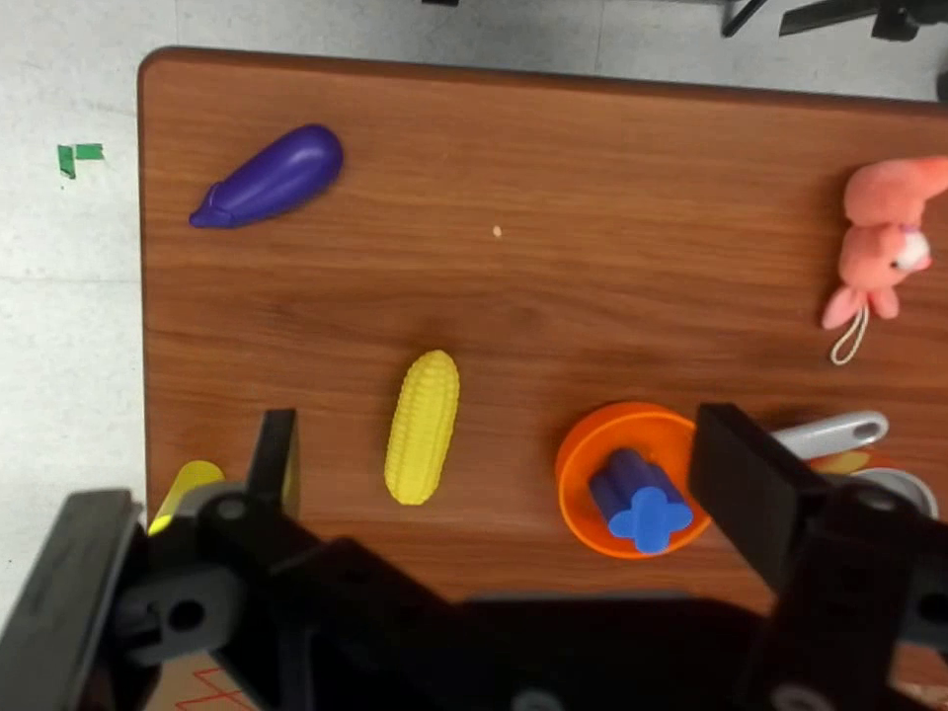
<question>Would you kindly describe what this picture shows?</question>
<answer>Seen past dark gripper parts, a wood-grain table holds a purple toy eggplant, a yellow toy ear of corn, an orange bowl with a blue object in it, a pink plush animal and a few other partly hidden items.</answer>
<question>Estimate the camera's range to the corn at column 422, row 428. Reply in plain English.</question>
<answer>The camera is 15.4in from the corn at column 422, row 428.</answer>
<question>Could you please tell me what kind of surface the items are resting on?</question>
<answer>They are resting on a brown table with a wood-grain top.</answer>
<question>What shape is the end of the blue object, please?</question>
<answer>Its end has a rounded, lobed shape, like a flower or clover.</answer>
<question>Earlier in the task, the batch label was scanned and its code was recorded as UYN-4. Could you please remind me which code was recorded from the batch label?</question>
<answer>The code recorded from the batch label was UYN-4.</answer>
<question>If you measured the corn at column 422, row 428 with a tape, what would you get along its longest side? Reply in plain English.</question>
<answer>Maybe 3.5in.</answer>
